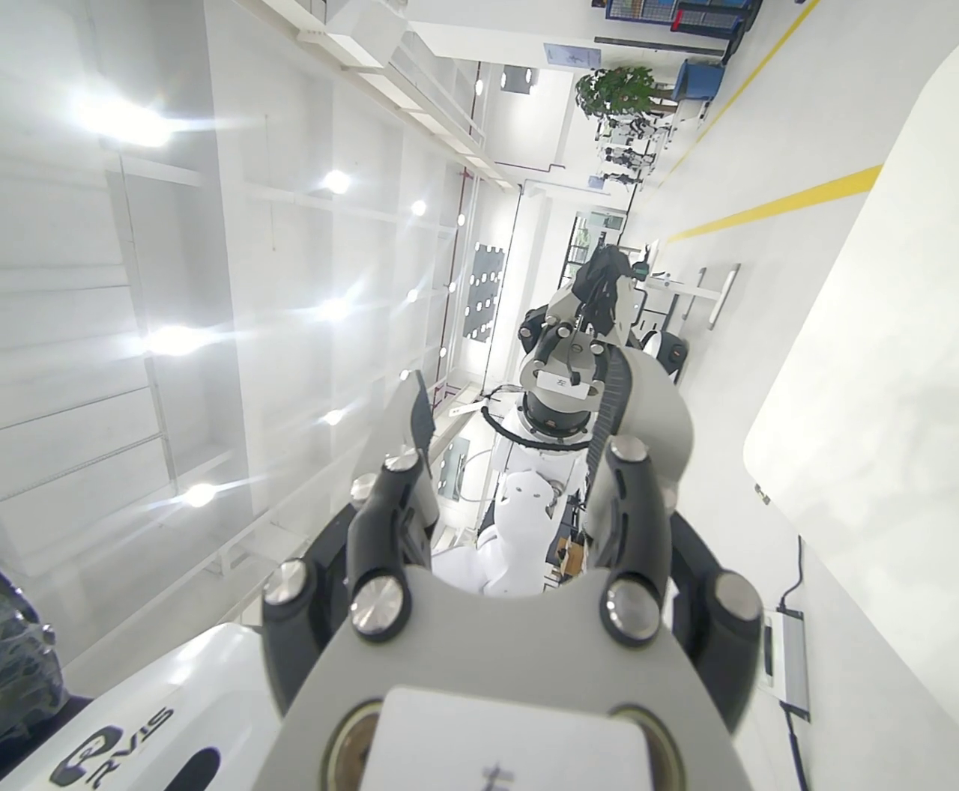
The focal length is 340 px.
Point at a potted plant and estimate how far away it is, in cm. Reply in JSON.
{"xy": [607, 91], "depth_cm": 459.1}
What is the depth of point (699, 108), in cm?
443.2
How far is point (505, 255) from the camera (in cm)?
881.4
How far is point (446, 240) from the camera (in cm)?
848.5
